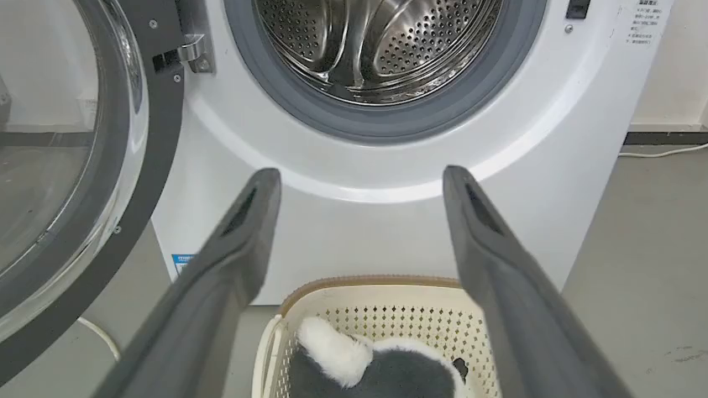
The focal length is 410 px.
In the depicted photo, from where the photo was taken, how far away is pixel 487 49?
463 millimetres

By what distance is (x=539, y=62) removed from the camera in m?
0.447

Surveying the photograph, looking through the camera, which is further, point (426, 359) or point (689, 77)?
point (689, 77)

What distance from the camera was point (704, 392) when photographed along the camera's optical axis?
574mm

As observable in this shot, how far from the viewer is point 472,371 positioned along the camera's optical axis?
573mm

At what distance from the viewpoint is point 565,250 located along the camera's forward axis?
1.983 ft

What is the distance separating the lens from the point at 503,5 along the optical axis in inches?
16.75

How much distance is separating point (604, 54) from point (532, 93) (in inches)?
3.38

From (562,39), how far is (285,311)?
1.475 ft

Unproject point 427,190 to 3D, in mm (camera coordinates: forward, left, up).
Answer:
(542, -97, 11)

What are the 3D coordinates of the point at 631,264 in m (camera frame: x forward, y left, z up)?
(0.771, -0.533, -0.129)

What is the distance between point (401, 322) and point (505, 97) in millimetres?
327

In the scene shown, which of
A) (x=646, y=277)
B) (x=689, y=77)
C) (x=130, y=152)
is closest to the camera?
(x=130, y=152)

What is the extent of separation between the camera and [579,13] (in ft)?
1.351

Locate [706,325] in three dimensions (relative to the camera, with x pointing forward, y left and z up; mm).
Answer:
(661, -588, -214)

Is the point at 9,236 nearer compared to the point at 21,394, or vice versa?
the point at 9,236

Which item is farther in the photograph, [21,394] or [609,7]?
[21,394]

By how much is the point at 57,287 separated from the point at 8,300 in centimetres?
4.3

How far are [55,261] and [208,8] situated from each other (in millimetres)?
275

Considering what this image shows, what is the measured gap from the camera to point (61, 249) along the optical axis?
30.7cm

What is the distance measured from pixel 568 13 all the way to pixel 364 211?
33.7cm

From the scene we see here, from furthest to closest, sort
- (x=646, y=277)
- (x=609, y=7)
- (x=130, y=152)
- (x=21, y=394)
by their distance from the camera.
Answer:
(x=646, y=277), (x=21, y=394), (x=609, y=7), (x=130, y=152)

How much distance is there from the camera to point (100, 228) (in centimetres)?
30.1
